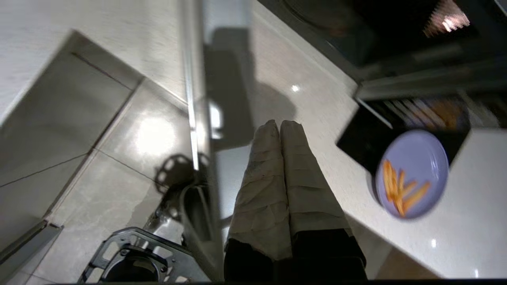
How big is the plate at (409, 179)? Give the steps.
Physical span: about 19.6 cm
Edge pixels: (392, 214), (432, 134)
Span in the image = sqrt((432 - 392)^2 + (214 - 134)^2) = 89 px
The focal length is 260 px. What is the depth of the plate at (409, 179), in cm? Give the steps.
Distance from the camera = focal length * physical span / span in the image = 260 * 19.6 / 89 = 57.3 cm
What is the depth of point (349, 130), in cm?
51.9
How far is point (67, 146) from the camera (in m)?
0.760
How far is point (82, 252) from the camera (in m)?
1.110
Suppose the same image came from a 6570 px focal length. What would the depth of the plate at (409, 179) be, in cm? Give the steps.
Distance from the camera = focal length * physical span / span in the image = 6570 * 19.6 / 89 = 1446.9 cm
